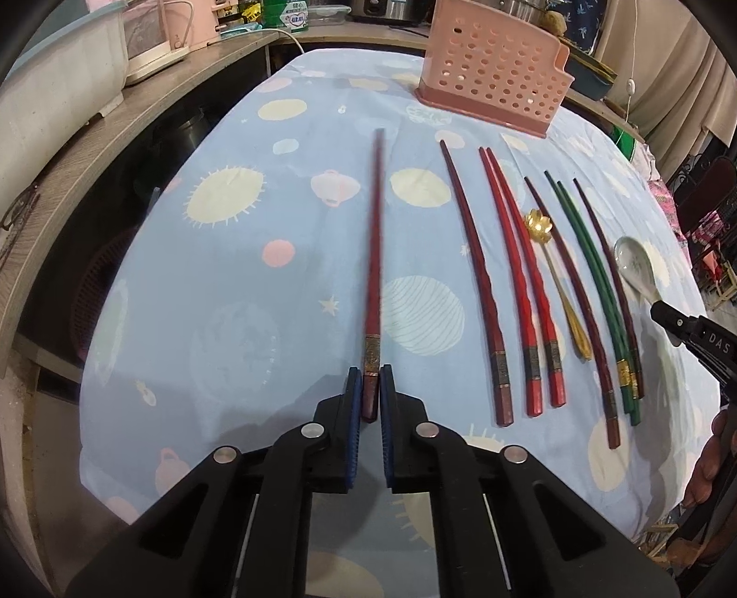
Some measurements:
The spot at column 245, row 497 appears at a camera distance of 55 millimetres.
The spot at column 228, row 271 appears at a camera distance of 153 millimetres.
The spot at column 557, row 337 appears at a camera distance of 151 millimetres.
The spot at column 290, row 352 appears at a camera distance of 136 millimetres.
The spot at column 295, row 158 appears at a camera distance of 204 millimetres.
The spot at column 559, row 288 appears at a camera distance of 169 millimetres.
